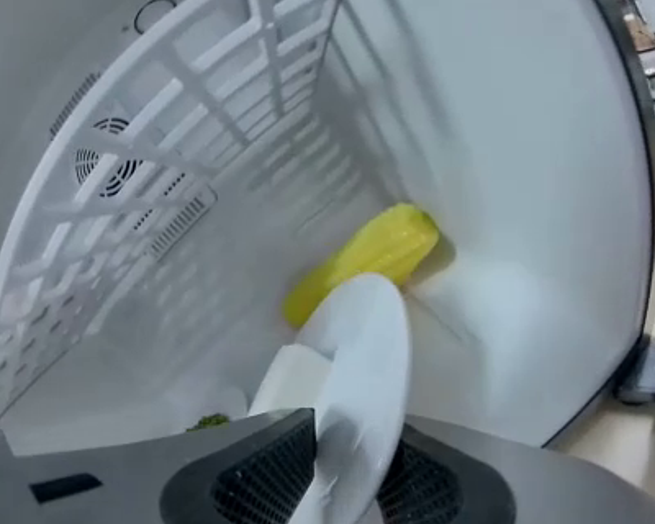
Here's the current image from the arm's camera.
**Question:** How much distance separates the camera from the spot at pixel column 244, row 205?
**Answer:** Looks like 0.222m.

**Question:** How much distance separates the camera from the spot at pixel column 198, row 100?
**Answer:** Looks like 0.092m.

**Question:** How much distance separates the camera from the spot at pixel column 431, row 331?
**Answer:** Looks like 0.130m.

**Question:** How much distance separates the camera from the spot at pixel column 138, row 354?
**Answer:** Looks like 0.235m.

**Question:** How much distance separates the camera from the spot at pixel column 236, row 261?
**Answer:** Looks like 0.232m.

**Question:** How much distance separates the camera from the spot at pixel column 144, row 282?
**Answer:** Looks like 0.224m.

